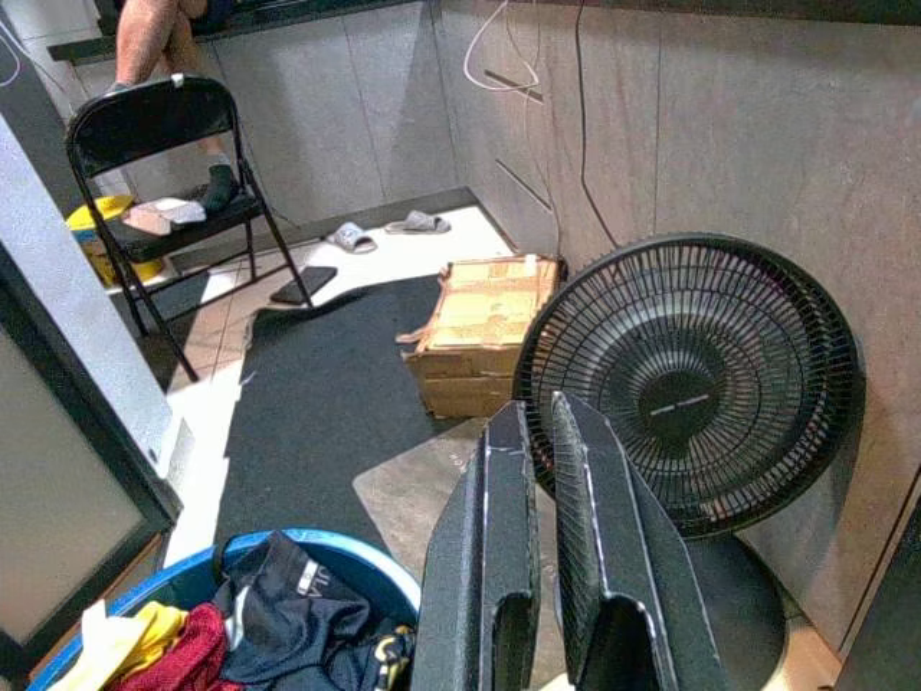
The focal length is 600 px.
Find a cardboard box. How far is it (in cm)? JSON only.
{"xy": [462, 360], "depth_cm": 120.7}
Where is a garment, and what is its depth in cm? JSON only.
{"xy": [190, 668], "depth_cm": 40.5}
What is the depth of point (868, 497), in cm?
62.2
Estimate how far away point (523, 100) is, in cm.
139.5
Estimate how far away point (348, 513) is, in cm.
114.9
